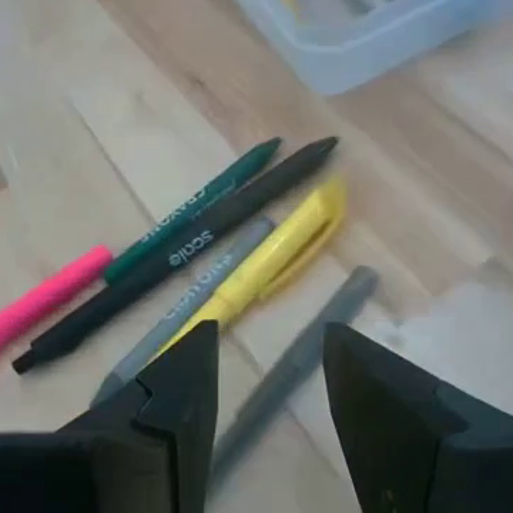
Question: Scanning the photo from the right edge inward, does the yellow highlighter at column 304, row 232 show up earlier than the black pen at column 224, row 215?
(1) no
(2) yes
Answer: (2)

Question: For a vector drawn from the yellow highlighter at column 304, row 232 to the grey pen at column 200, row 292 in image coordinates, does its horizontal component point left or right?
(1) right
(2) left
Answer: (2)

